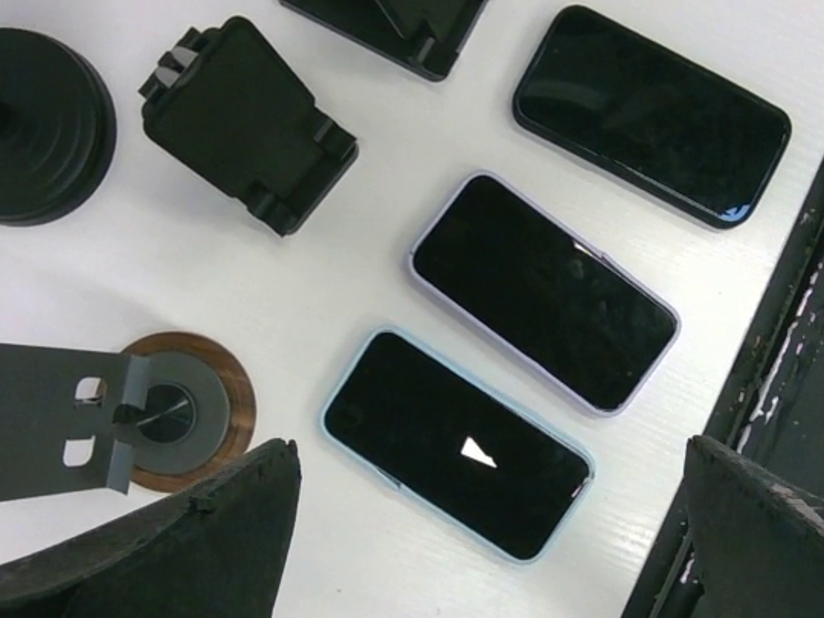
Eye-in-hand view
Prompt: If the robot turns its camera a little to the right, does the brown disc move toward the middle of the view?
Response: No.

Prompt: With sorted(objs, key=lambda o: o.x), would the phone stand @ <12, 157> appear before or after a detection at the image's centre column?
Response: Before.

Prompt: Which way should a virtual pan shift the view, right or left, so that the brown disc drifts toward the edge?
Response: Right.

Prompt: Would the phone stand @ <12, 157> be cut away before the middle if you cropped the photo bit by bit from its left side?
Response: Yes.

